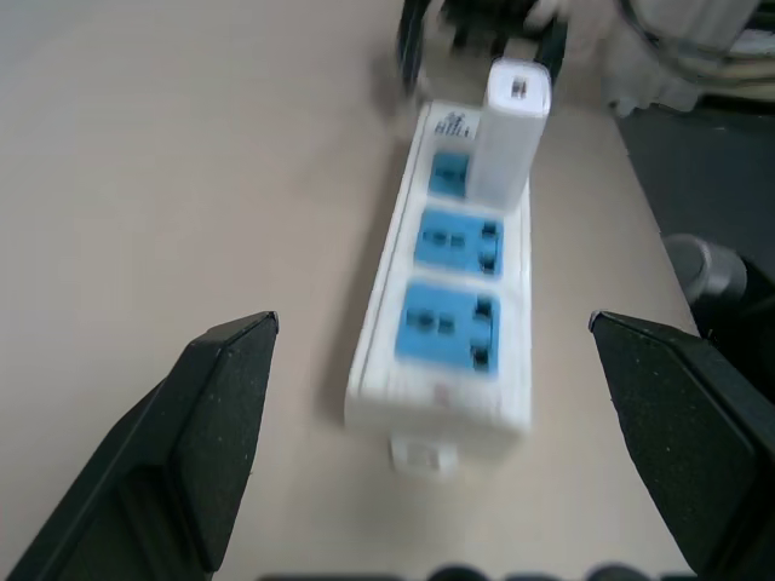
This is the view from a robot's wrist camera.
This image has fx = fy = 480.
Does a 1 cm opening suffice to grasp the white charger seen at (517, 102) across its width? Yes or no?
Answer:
No
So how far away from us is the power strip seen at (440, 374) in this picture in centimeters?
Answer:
Approx. 14.8 cm
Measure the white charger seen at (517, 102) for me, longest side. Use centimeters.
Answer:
Approx. 5.6 cm
